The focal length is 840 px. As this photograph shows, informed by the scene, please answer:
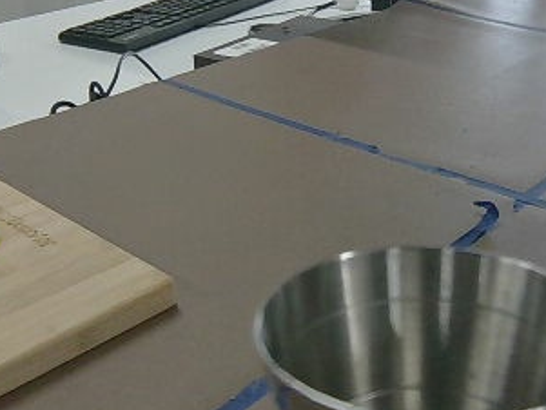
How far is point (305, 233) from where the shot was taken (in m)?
0.55

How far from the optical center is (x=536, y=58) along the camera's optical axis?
0.86 metres

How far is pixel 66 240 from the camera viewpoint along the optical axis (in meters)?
0.51

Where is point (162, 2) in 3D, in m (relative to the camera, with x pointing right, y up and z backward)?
(-0.191, 0.352, -1.473)

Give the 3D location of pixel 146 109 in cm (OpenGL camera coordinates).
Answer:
(-11.2, 8.5, -75.8)

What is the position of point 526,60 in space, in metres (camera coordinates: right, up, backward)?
(0.265, 0.151, -0.856)

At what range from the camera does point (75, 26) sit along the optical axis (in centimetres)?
135.7

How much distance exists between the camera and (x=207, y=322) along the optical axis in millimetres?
464

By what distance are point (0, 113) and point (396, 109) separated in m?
0.54

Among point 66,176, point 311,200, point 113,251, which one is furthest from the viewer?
point 66,176

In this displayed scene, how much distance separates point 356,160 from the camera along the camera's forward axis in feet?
2.12

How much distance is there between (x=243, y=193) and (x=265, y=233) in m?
0.06

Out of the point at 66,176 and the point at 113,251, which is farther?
the point at 66,176

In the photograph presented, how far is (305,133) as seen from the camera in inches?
27.51

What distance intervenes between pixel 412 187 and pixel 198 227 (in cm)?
15.6

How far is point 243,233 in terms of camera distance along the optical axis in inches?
21.68

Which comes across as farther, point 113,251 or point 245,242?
point 245,242

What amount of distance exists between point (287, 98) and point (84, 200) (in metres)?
0.24

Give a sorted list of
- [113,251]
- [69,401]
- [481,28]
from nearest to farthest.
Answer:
[69,401] < [113,251] < [481,28]

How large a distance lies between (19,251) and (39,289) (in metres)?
0.05

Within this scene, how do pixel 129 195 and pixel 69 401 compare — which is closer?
pixel 69 401

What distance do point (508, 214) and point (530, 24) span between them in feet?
1.64

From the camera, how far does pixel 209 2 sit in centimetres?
145.5
